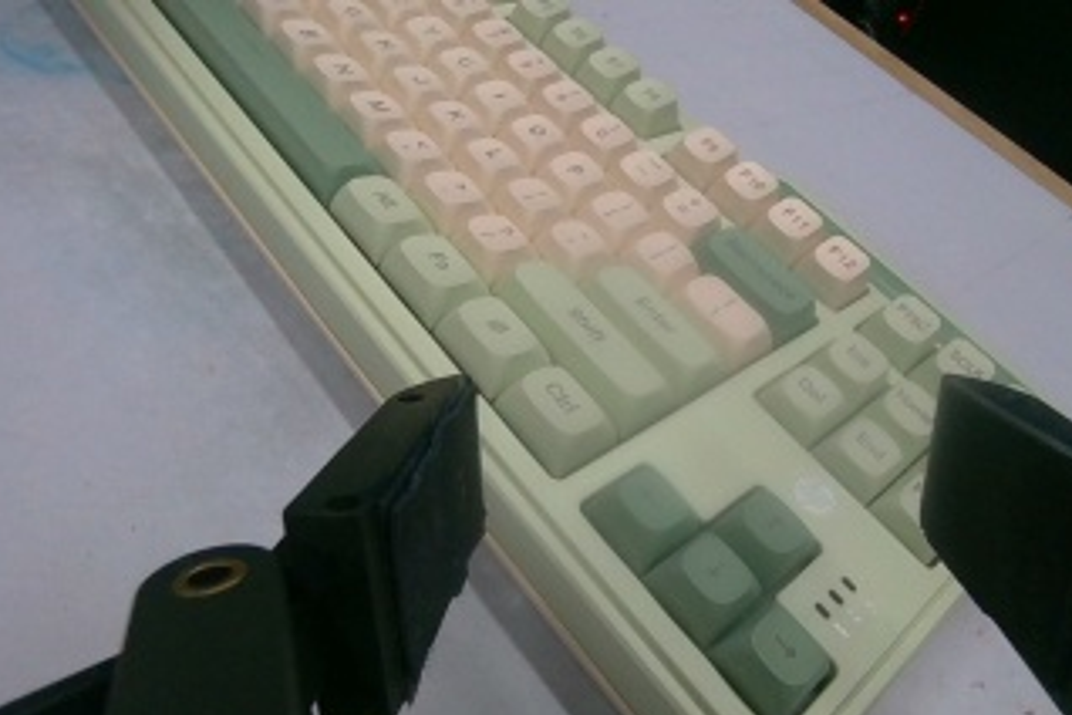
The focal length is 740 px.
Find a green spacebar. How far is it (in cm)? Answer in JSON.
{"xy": [318, 143], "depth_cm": 18.5}
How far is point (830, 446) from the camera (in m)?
0.18
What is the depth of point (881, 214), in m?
0.33
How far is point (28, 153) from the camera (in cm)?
18.9
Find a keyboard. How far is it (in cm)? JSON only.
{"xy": [524, 234], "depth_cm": 19.2}
